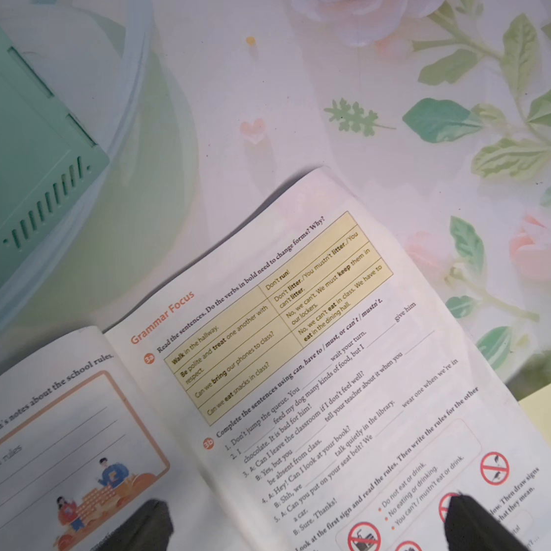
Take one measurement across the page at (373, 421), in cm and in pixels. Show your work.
True size: about 16.5 cm
Endpoints: (238, 524), (474, 346)
Size in pixels = sqrt((474 - 238)^2 + (524 - 346)^2) = 296 px
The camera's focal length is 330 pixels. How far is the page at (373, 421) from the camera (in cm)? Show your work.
Depth = focal length * true size / size in pixels = 330 * 16.5 / 296 = 18.4 cm
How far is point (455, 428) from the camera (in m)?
0.193
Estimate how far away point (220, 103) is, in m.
0.214
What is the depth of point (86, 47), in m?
0.212
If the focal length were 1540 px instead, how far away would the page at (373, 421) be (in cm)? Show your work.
Depth = focal length * true size / size in pixels = 1540 * 16.5 / 296 = 85.8 cm
